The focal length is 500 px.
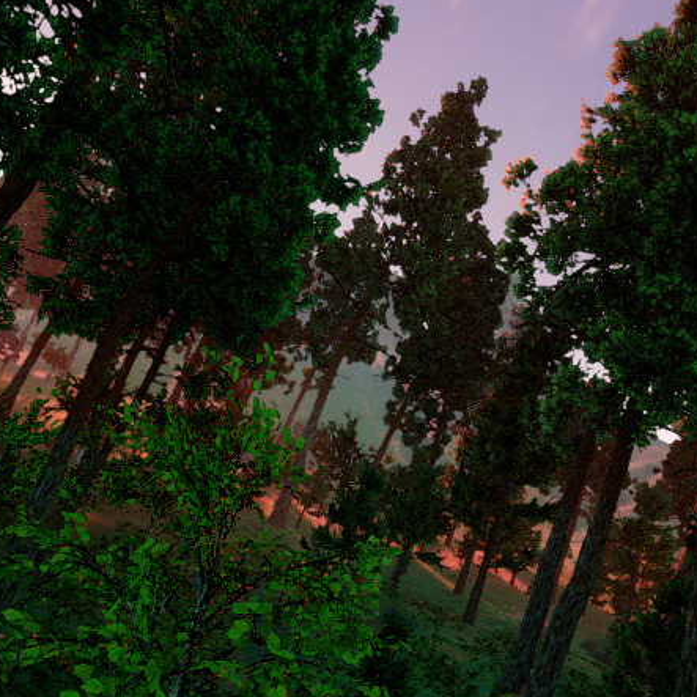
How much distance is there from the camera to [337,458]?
56.9m

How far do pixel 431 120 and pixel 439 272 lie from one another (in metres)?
15.0

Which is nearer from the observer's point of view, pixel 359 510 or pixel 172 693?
pixel 172 693

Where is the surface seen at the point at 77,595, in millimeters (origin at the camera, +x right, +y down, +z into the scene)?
(-12251, 11202, 21479)

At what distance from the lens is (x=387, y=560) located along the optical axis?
6.25 meters

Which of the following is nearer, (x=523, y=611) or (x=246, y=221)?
(x=246, y=221)

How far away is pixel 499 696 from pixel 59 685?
14.7m

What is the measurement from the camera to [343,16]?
1680 centimetres

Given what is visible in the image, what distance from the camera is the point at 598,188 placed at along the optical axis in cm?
2087

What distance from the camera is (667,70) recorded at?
2026 cm

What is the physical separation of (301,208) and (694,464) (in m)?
53.5

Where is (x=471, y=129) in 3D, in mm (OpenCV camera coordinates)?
(11186, -19885, 48576)

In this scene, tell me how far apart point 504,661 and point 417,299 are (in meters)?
25.6

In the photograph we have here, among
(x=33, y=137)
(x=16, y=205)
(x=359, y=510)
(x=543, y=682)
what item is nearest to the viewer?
(x=33, y=137)

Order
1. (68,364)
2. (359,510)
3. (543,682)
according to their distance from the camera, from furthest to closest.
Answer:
(68,364) > (359,510) > (543,682)

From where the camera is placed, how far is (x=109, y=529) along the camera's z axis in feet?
98.6

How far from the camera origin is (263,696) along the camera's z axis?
5463 millimetres

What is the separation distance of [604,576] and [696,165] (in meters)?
41.0

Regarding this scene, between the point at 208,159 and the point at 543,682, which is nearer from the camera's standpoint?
the point at 208,159

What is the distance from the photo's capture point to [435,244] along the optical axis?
151 feet

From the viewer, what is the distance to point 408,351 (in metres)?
57.4

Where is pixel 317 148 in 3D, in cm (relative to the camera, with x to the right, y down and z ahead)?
(-94, -569, 1498)

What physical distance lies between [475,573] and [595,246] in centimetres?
4539
